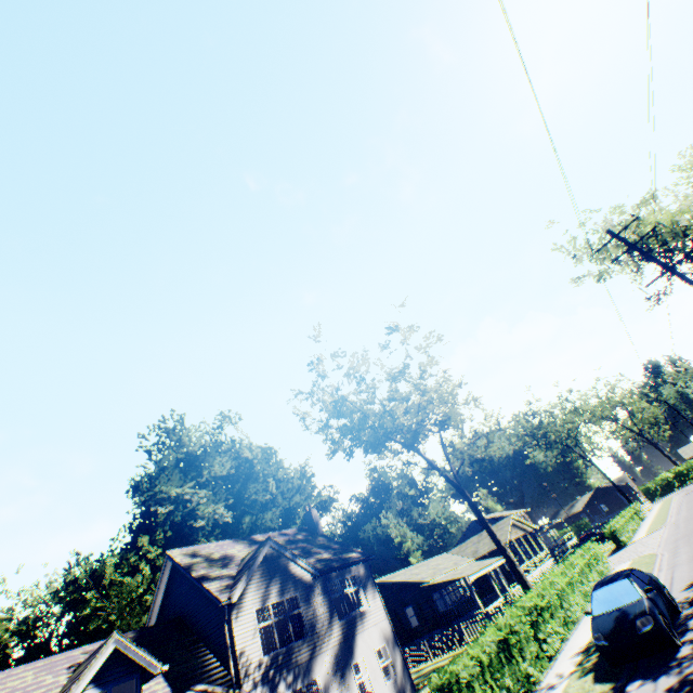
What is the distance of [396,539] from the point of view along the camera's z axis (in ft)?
205

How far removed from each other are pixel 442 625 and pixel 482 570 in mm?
5881

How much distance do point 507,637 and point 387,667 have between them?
11.4 metres

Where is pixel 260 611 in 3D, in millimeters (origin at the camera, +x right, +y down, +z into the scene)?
(-4247, 13061, 17094)

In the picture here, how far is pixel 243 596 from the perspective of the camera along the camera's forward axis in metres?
17.0

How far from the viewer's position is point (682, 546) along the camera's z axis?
20.1 m

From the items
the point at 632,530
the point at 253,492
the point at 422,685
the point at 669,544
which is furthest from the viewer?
the point at 253,492

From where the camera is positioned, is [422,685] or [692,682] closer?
[692,682]

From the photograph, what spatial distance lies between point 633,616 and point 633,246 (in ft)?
44.4

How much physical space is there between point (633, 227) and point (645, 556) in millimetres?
20672

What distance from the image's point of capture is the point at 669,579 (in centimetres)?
1536

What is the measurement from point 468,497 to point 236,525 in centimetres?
3606

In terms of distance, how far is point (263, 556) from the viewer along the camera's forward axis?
19.1m

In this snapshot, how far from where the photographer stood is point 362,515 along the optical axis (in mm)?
79812

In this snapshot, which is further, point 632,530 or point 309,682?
point 632,530

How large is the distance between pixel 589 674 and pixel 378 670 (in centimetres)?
1300

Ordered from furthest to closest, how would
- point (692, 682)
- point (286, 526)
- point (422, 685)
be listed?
1. point (286, 526)
2. point (422, 685)
3. point (692, 682)

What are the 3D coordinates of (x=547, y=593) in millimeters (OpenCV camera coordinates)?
(9456, 11648, 16312)

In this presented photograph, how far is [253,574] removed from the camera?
59.4 ft

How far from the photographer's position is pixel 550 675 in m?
11.6

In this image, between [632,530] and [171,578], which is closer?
[171,578]

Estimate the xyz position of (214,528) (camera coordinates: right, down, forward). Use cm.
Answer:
(-1764, 2447, 4647)

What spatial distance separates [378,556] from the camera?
224ft
